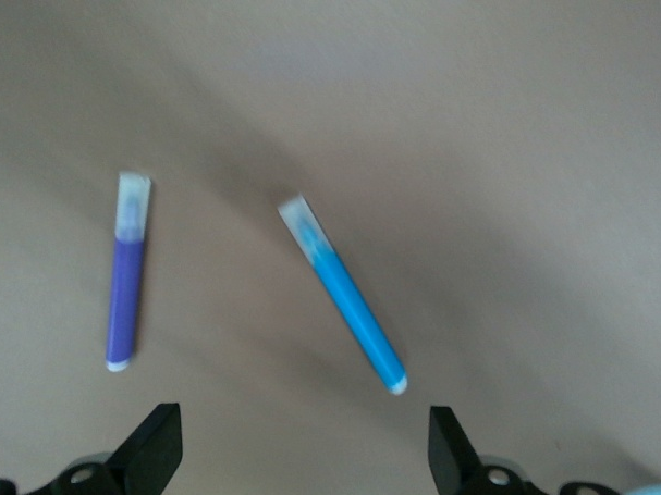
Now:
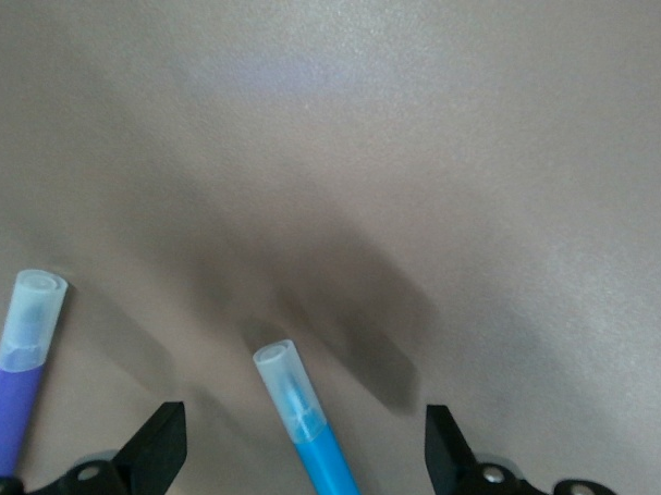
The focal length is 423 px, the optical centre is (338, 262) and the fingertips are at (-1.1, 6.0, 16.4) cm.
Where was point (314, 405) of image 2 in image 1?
[323, 239]
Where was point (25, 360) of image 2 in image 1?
[133, 235]
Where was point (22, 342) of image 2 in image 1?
[129, 221]
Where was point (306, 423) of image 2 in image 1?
[319, 251]
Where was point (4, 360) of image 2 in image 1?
[120, 235]
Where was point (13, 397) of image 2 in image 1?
[129, 262]
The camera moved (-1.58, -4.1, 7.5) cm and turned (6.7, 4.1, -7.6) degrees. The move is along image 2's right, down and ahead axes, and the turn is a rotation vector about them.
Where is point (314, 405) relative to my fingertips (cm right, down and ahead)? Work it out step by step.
In image 1: (323, 239)
Lens distortion: small
Without the rotation = (323, 239) rotated by (-6.7, -4.1, 7.6) degrees = (293, 285)
Disparity in y = 285 - 405 = -120 px
Pixels from centre = 285 - 262 = 23 px
Depth = (focal length × move down - pixels from centre × move ahead) / disparity = (423 × (-4.1) - 23 × 7.5) / (-120) = (-1734.3 - 172.5) / (-120) = -1906.8 / (-120) = 15.9 cm
Right of the camera = (x - centre x) × depth / focal length = (314 - 338) × 15.9 / 423 = -0.9 cm
Down from the camera = (y - centre y) × depth / focal length = (405 - 262) × 15.9 / 423 = 5.4 cm
From the fingertips = (right, down, depth) - fingertips = (-0.9, 5.4, 15.9) - (-1.1, 6.0, 16.4) = (0.2, -0.6, -0.5) cm
Would the fingertips close on that exact spot? yes
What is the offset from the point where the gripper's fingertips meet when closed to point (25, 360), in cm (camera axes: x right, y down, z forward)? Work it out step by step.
In image 1: (133, 235)
Lens distortion: small
Without the rotation = (133, 235) rotated by (-6.7, -4.1, 7.6) degrees = (98, 254)
Disparity in y = 254 - 360 = -106 px
Pixels from centre = 254 - 262 = -8 px
Depth = (focal length × move down - pixels from centre × move ahead) / disparity = (423 × (-4.1) - (-8) × 7.5) / (-106) = (-1734.3 - (-60)) / (-106) = -1674.3 / (-106) = 15.8 cm
Right of the camera = (x - centre x) × depth / focal length = (25 - 338) × 15.8 / 423 = -11.7 cm
Down from the camera = (y - centre y) × depth / focal length = (360 - 262) × 15.8 / 423 = 3.7 cm
From the fingertips = (right, down, depth) - fingertips = (-11.7, 3.7, 15.8) - (-1.1, 6.0, 16.4) = (-10.6, -2.3, -0.6) cm
Would the fingertips close on that exact spot? no
